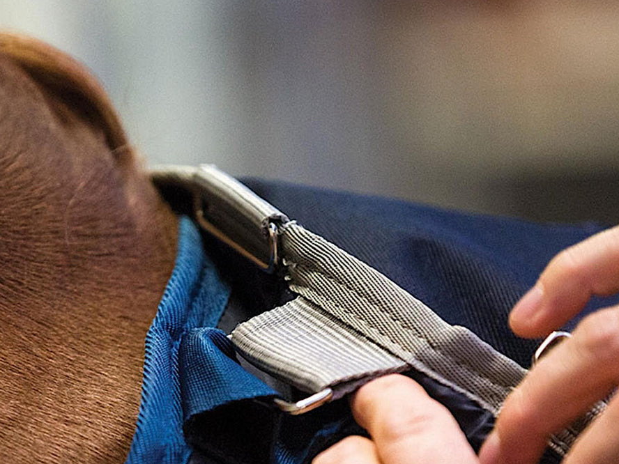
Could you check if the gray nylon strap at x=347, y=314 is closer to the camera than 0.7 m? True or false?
True.

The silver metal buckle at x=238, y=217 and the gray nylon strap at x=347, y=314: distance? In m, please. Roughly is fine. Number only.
0.07

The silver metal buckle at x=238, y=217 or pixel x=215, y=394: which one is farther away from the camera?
silver metal buckle at x=238, y=217

